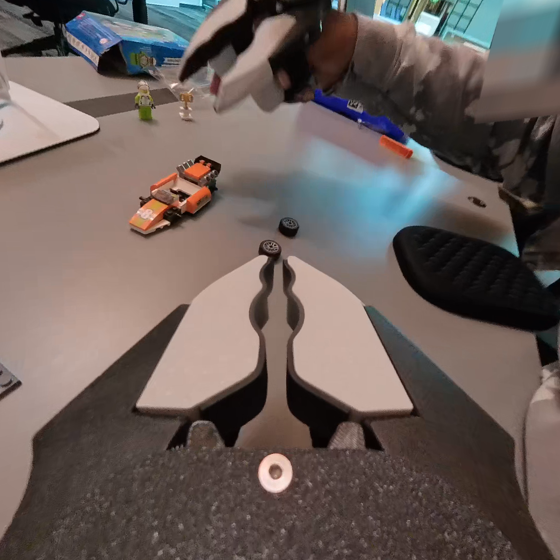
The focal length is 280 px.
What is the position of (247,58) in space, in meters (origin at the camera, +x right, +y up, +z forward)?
(-0.026, 0.180, 0.227)

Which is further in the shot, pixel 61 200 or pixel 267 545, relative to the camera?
pixel 61 200

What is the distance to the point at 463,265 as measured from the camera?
30.8 centimetres

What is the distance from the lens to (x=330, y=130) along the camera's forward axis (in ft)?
1.850

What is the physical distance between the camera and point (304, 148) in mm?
464

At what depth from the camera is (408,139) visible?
652mm

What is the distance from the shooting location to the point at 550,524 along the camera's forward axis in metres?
0.158

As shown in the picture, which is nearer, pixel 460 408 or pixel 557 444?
pixel 460 408

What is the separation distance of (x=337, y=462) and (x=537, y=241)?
99.7cm

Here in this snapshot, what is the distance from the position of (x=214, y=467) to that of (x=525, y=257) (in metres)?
1.009

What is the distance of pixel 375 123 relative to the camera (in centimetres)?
63.5

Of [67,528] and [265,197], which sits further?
[265,197]

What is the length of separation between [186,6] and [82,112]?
6479 mm

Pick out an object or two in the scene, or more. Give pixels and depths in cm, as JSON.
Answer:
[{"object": "green minifigure", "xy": [144, 105], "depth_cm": 37.2}, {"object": "black wheel", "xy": [269, 247], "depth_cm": 26.1}, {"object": "grey table", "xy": [54, 270], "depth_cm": 20.0}, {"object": "black armrest", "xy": [471, 278], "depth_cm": 29.6}, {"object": "blue box", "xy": [119, 46], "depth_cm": 44.0}]

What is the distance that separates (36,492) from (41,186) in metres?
0.290

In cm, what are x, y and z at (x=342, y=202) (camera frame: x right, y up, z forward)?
(8.4, 10.4, 37.6)

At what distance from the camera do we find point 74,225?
0.232 metres

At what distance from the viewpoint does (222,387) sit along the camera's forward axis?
6.8cm
